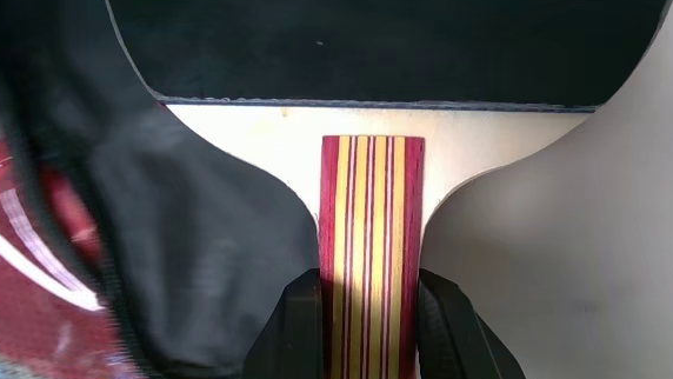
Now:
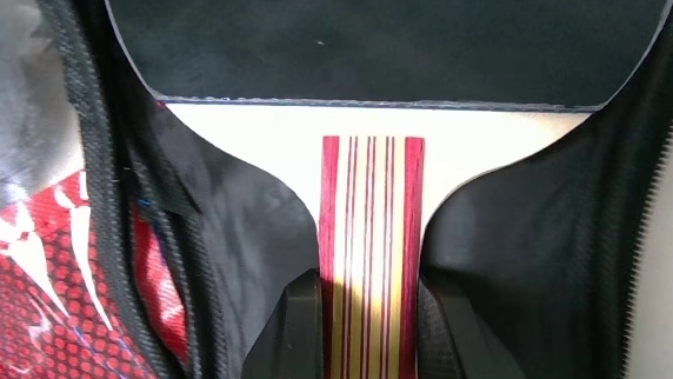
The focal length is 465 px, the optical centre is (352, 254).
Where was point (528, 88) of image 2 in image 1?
moved
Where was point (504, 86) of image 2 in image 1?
moved
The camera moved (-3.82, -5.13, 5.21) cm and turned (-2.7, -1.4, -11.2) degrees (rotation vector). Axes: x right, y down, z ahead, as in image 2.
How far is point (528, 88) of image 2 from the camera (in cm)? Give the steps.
Match in image 1: it moved, so can't triangulate
Depth by eye ≈ 12.1 cm
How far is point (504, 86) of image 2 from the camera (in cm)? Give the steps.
Match in image 1: it moved, so can't triangulate
Depth by eye ≈ 12.2 cm
